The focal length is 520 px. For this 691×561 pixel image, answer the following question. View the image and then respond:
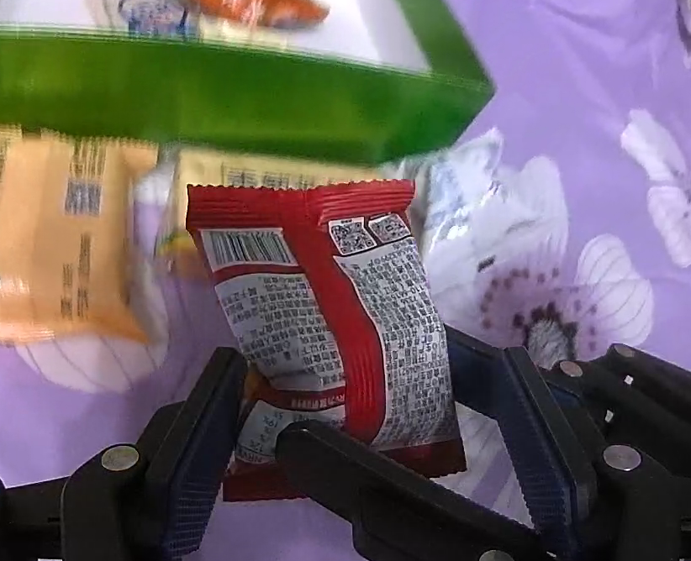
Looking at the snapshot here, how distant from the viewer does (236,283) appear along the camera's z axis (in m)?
0.113

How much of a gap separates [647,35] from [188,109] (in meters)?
0.651

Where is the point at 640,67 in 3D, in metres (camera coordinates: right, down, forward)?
(0.394, -0.275, 0.565)

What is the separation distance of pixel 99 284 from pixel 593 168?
35.5 cm

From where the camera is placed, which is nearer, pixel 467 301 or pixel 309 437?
pixel 309 437

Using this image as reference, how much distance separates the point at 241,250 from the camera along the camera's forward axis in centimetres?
11.7

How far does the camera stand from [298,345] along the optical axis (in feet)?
0.360

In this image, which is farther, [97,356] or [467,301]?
[467,301]

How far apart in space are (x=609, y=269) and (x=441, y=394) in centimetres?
24.1

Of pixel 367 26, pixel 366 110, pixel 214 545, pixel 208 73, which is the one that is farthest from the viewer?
pixel 367 26

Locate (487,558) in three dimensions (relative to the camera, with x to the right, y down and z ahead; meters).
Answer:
(0.022, 0.046, 0.073)

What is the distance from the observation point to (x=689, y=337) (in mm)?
318

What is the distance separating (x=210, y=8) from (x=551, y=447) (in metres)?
0.254

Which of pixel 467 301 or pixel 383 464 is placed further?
pixel 467 301

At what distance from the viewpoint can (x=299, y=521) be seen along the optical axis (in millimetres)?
169

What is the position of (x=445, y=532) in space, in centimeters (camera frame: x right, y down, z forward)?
(1.6, 4.3, 8.0)

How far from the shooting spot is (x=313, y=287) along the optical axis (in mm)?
117

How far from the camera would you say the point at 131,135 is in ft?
0.654

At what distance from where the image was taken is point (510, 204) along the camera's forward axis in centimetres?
22.7

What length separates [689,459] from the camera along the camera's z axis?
10.5 centimetres

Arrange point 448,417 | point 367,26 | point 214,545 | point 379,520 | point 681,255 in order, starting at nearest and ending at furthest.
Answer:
point 379,520 → point 448,417 → point 214,545 → point 367,26 → point 681,255

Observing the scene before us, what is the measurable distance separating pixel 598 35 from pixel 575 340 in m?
0.449

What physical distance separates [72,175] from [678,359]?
1.193 ft
